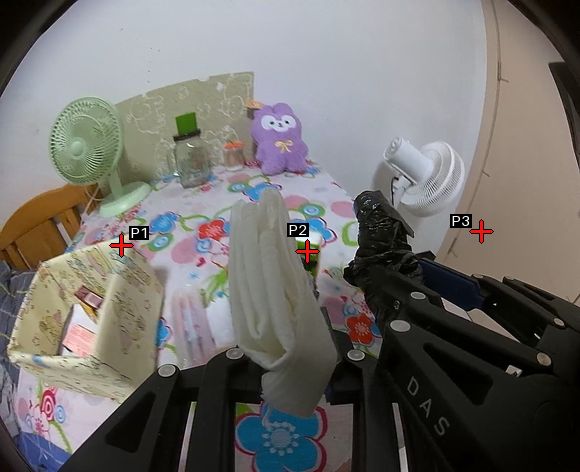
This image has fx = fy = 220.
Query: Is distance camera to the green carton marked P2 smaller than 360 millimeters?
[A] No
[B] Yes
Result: [B] Yes
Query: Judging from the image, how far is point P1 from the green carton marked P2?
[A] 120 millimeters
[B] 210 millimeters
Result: [B] 210 millimeters
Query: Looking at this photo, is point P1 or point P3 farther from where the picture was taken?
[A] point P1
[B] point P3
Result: [B] point P3
